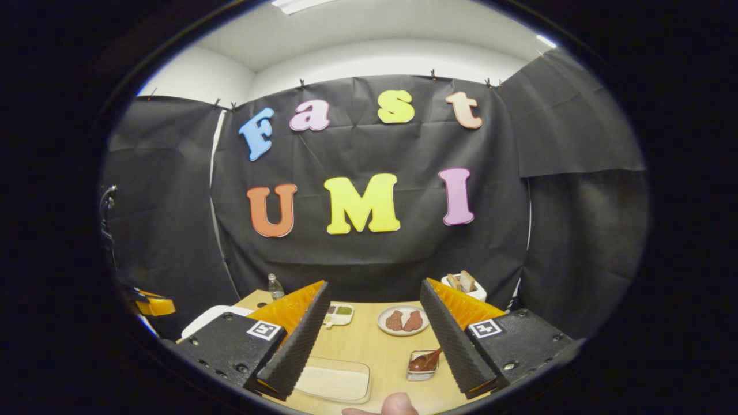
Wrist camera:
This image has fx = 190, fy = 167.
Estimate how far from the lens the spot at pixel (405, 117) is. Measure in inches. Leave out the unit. 34.7
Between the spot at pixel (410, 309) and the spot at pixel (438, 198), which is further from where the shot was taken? spot at pixel (438, 198)
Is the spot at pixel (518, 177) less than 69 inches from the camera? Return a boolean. True
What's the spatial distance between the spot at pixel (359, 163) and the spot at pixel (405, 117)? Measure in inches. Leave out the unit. 15.5
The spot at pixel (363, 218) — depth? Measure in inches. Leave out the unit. 35.1
